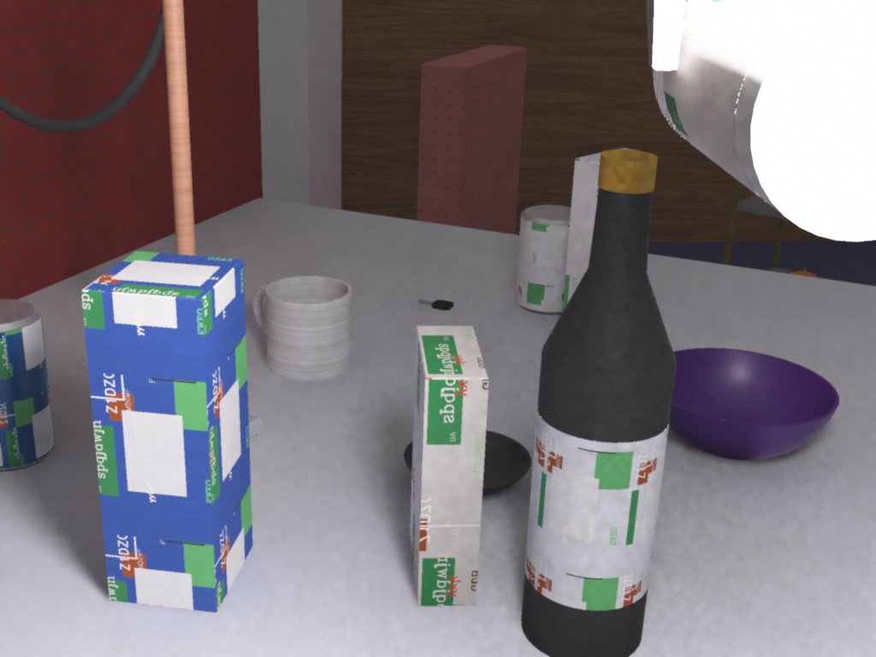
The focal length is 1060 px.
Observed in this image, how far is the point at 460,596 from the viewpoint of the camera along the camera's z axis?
68.5cm

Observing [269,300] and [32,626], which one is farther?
[269,300]

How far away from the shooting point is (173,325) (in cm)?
60.3

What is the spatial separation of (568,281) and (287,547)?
0.526m

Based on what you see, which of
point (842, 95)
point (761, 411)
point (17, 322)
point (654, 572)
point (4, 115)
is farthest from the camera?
point (4, 115)

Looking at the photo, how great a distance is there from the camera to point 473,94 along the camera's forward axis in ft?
9.690

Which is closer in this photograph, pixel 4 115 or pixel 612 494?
pixel 612 494

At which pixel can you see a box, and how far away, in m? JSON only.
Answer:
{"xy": [447, 464], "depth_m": 0.648}

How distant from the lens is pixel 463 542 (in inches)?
26.37

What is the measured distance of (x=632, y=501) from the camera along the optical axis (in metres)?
0.599

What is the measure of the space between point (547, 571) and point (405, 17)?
3843 millimetres

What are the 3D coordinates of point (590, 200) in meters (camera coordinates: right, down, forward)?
(0.160, -0.134, 1.115)

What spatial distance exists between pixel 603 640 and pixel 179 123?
46.4 centimetres

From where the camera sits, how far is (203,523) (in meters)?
0.648

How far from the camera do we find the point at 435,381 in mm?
628

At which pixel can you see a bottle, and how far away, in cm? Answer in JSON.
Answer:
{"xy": [784, 104], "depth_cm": 27.5}

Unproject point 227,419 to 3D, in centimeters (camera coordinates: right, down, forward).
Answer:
(-13.1, 5.7, 66.1)

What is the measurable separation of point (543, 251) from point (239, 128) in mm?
595

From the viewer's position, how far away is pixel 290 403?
960 mm
